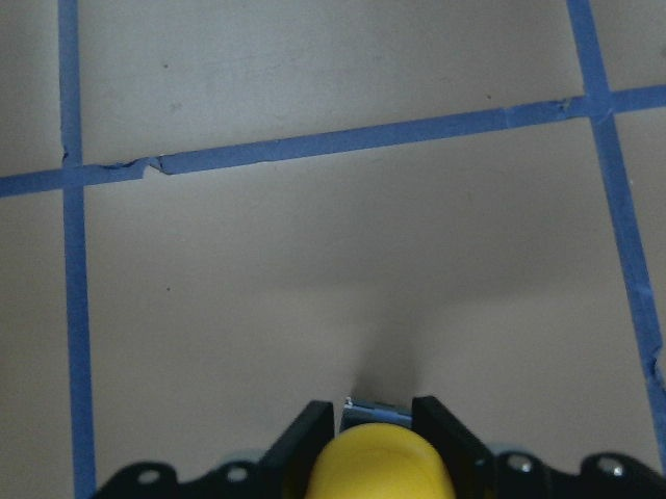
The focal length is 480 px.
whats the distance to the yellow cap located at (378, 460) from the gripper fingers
1.7 in

